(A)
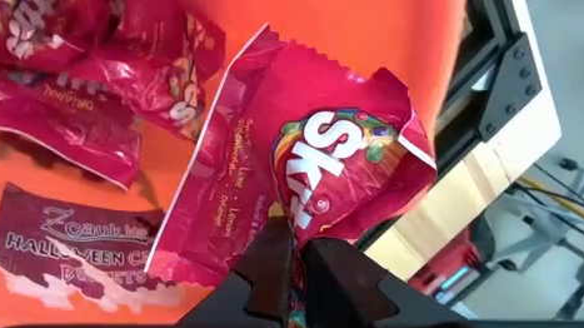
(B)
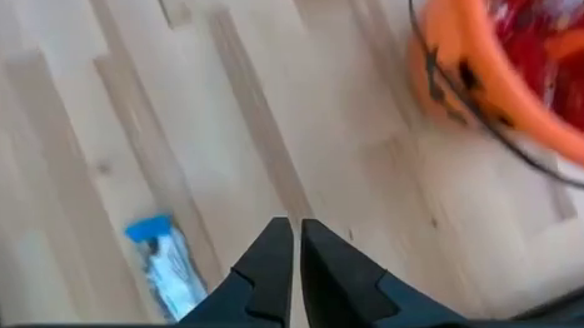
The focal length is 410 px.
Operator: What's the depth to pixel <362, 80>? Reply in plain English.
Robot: 29.0 centimetres or so.
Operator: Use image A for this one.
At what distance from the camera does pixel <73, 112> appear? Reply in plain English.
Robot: Maybe 15.6 centimetres.
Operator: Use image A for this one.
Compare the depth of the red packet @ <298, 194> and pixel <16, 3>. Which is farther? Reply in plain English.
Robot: The more distant is pixel <16, 3>.
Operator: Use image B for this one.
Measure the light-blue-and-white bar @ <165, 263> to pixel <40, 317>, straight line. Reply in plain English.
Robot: It's about 9.8 centimetres.
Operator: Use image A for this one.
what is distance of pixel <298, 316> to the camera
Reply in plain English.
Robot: Depth: 9.7 centimetres.
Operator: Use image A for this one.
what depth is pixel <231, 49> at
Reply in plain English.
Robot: About 18.4 centimetres from the camera.
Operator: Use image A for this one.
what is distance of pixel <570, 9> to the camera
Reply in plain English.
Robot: That's 160.6 centimetres.
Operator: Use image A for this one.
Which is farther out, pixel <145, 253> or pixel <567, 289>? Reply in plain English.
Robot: Pixel <567, 289>.
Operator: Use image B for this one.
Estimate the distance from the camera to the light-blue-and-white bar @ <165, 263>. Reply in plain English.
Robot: Estimated at 25.5 centimetres.
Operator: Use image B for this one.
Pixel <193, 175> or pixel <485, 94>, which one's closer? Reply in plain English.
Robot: Pixel <485, 94> is in front.
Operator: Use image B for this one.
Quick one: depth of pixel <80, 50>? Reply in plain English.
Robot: Roughly 27.2 centimetres.
